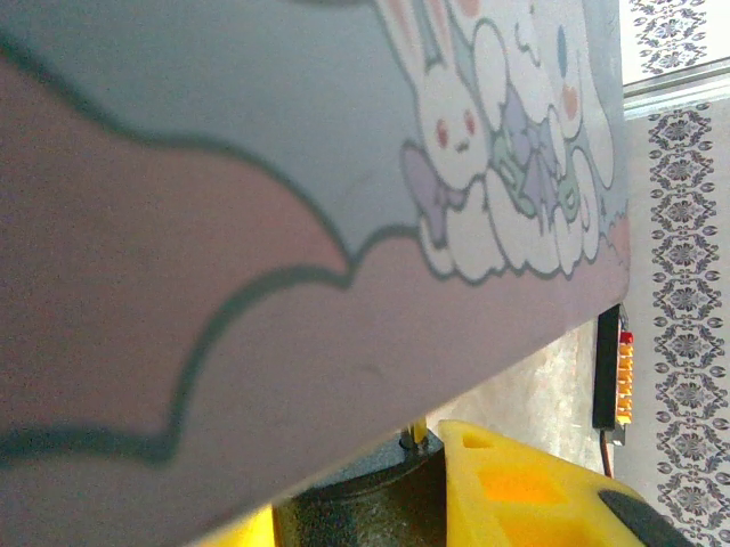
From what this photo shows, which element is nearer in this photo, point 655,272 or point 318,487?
point 318,487

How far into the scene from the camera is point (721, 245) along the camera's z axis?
1.832 feet

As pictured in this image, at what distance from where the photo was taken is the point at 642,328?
0.587 metres

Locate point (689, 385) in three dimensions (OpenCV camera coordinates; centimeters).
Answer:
(40.6, 13.3, 54.2)

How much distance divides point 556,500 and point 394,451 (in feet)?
0.096

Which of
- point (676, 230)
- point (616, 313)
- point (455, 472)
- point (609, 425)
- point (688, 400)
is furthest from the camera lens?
point (676, 230)

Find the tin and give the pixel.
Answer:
[285, 206]

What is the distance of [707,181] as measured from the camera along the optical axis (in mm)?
585

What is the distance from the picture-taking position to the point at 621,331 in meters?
0.465

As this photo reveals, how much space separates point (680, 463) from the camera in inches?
20.81

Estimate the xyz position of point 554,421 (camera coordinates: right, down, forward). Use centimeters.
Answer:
(14.4, 10.5, 32.4)

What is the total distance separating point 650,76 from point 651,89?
0.057 ft

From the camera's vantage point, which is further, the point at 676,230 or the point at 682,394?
the point at 676,230

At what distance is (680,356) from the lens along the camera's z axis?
1.820 ft

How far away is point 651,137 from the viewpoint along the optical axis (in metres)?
0.639

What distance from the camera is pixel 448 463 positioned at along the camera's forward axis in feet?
0.236

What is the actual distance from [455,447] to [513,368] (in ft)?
0.656

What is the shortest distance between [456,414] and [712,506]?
0.508 m
